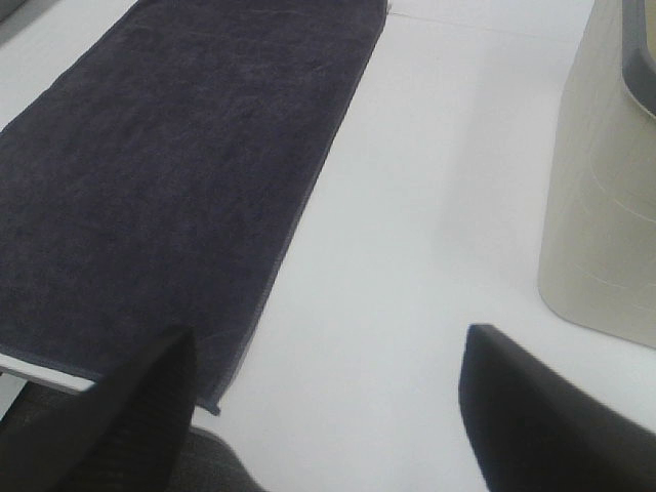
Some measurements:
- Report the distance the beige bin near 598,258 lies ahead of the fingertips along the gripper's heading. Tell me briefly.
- 0.20 metres forward.
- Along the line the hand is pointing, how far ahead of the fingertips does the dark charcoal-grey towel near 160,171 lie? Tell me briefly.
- 0.37 metres.
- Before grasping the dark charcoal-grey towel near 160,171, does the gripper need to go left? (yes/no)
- Yes
